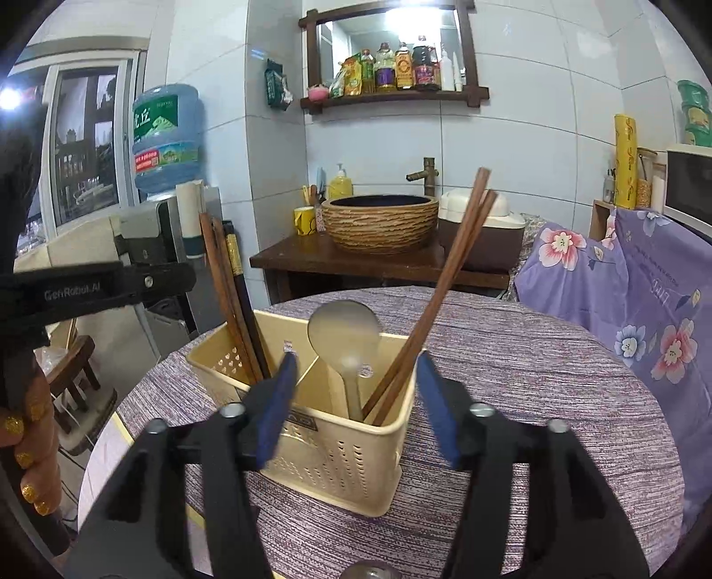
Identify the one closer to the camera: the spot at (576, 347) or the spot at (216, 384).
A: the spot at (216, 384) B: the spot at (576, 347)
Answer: A
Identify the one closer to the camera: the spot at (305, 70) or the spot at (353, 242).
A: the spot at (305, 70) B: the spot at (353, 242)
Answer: B
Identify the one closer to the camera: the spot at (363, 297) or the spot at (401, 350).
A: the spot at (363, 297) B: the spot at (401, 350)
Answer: B
